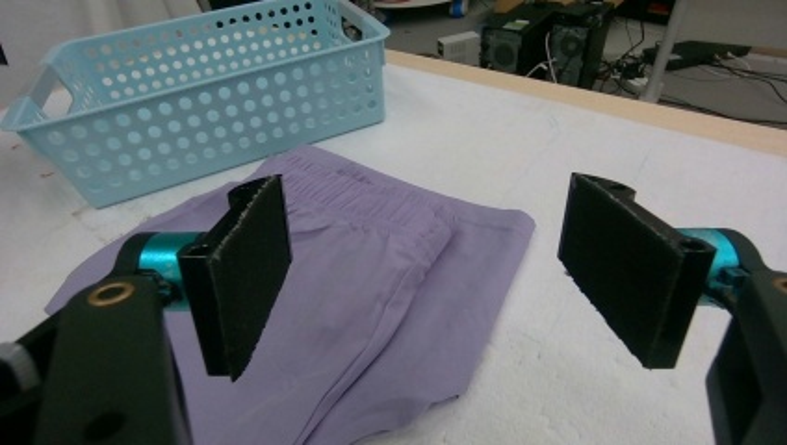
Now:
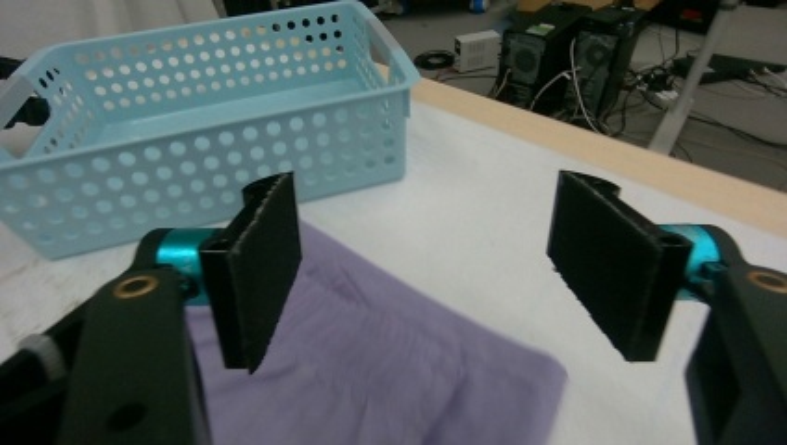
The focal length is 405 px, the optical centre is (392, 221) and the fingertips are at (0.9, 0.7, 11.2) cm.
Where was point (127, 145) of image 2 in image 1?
[144, 101]
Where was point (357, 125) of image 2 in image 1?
[329, 78]
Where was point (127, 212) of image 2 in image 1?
[142, 164]
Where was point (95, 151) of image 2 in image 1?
[119, 106]
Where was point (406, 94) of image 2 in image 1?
[381, 44]
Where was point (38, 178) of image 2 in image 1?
[71, 134]
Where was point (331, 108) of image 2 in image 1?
[308, 62]
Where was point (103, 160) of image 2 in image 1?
[124, 115]
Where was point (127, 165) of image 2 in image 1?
[144, 120]
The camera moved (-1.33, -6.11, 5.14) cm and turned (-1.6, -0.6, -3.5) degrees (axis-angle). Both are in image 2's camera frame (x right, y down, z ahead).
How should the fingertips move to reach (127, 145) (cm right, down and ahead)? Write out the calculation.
In image 1: (144, 101)
Lens distortion: small
Without the rotation = (144, 101) rotated by (1.6, 0.6, 3.5) degrees = (156, 74)
Parallax in y = 74 - 145 = -71 px
Pixels from centre = 74 - 221 = -147 px
Depth = (focal length · move down - pixels from centre · move ahead) / parallax = (405 · (-6.11) - (-147) · 5.14) / (-71) = (-2474.55 - (-755.58)) / (-71) = -1718.97 / (-71) = 24.2 cm
Right of the camera ≈ -16.1 cm
Down from the camera ≈ -4.6 cm
Offset = (right, down, depth) - fingertips = (-16.1, -4.6, 24.2) - (0.9, 0.7, 11.2) = (-17.0, -5.3, 13.0) cm
If I closed now, would that point be between the fingertips? no
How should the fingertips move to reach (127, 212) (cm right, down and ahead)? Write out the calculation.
In image 1: (142, 164)
Lens distortion: small
Without the rotation = (142, 164) rotated by (1.6, 0.6, 3.5) degrees = (151, 138)
Parallax in y = 138 - 212 = -74 px
Pixels from centre = 138 - 221 = -83 px
Depth = (focal length · move down - pixels from centre · move ahead) / parallax = (405 · (-6.11) - (-83) · 5.14) / (-74) = (-2474.55 - (-426.62)) / (-74) = -2047.93 / (-74) = 27.7 cm
Right of the camera ≈ -18.4 cm
Down from the camera ≈ -0.7 cm
Offset = (right, down, depth) - fingertips = (-18.4, -0.7, 27.7) - (0.9, 0.7, 11.2) = (-19.3, -1.4, 16.5) cm
If I closed now, would that point be between the fingertips? no
